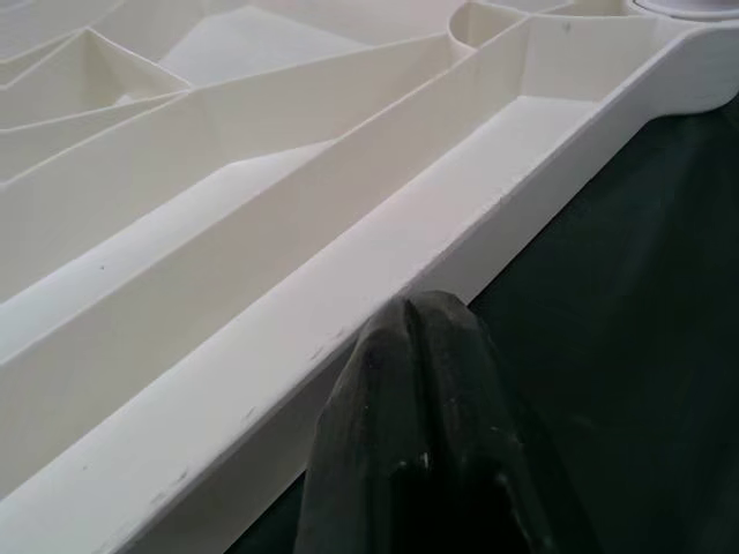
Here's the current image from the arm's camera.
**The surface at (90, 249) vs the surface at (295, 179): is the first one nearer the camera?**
nope

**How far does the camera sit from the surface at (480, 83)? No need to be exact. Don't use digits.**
eighteen centimetres

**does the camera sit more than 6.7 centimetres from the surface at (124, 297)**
yep

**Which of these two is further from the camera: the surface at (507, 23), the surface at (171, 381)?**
the surface at (507, 23)

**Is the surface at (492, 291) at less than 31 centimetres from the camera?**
yep

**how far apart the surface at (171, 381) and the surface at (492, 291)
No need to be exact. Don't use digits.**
nine centimetres

